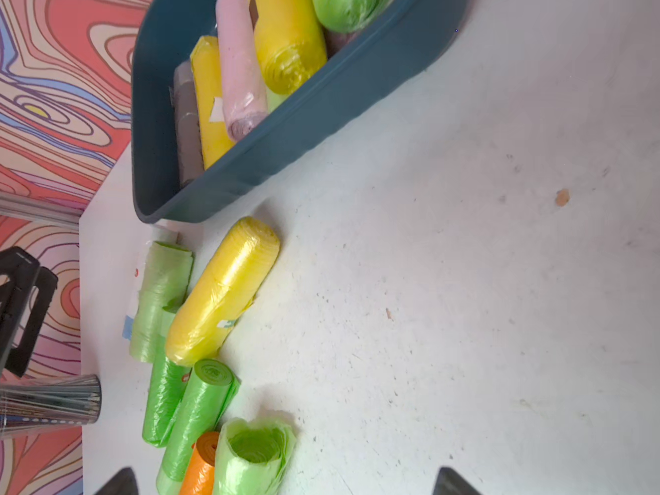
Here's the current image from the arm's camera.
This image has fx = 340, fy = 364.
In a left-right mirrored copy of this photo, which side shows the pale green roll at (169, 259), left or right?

right

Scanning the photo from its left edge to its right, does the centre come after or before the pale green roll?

after

